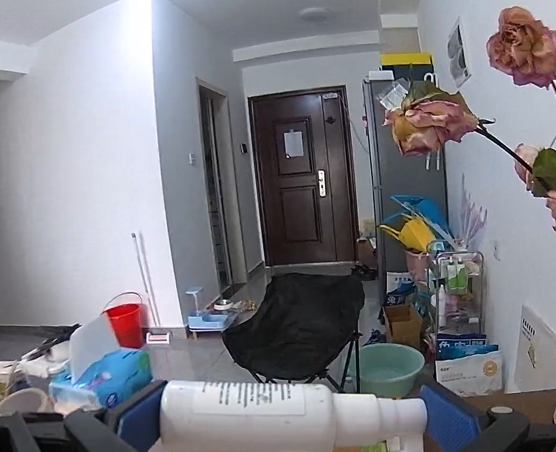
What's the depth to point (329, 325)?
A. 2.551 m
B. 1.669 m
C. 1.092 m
B.
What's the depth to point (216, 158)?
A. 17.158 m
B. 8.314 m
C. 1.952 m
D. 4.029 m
D.
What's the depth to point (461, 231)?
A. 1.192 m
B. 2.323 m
B.
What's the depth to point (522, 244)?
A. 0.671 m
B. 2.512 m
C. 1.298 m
C.
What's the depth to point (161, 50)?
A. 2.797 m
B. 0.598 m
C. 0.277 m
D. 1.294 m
A.
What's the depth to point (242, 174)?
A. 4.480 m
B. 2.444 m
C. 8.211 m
A.
